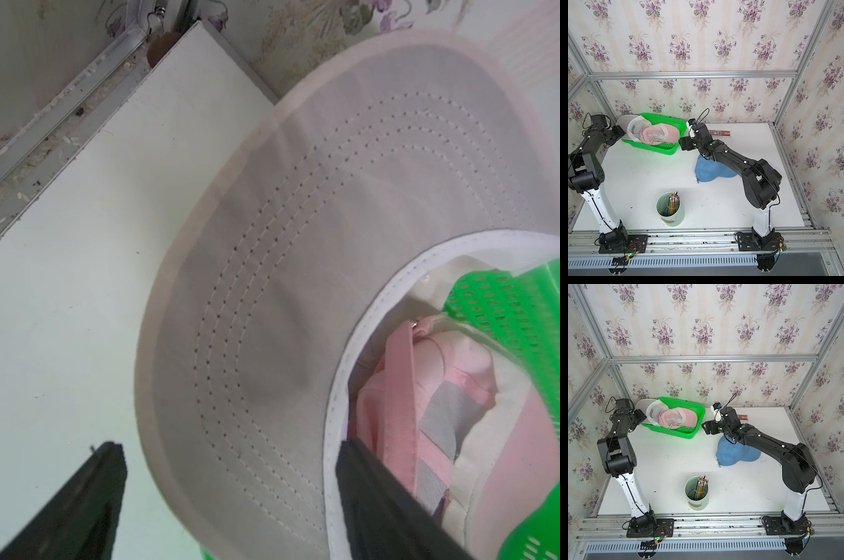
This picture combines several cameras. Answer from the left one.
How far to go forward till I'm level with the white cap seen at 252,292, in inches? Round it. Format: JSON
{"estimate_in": 1}
